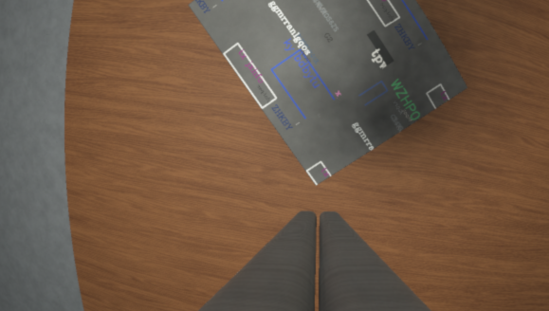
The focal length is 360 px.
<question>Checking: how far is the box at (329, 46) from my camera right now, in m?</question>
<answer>0.370 meters</answer>
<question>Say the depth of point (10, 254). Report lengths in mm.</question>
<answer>1561 millimeters</answer>
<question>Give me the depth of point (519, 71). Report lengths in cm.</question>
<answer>42.1 centimeters</answer>
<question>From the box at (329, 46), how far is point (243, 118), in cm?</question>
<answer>17.0 centimeters</answer>
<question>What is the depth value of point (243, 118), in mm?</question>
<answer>491 millimeters</answer>
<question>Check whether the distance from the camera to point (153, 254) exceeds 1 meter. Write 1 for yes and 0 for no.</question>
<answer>0</answer>
